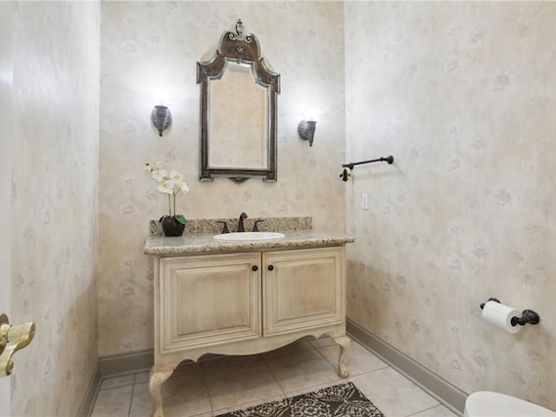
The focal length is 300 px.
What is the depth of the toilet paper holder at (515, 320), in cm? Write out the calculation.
Endpoints: (480, 304), (538, 323)
Real size: about 25.6 cm
Size in the image = sqrt((538 - 480)^2 + (323 - 304)^2) = 61 px
Depth = focal length * real size / size in the image = 300 * 25.6 / 61 = 125.9 cm
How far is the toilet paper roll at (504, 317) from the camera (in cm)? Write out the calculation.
Endpoints: (483, 306), (522, 326)
Real size: about 18.7 cm
Size in the image = sqrt((522 - 483)^2 + (326 - 306)^2) = 44 px
Depth = focal length * real size / size in the image = 300 * 18.7 / 44 = 127.5 cm
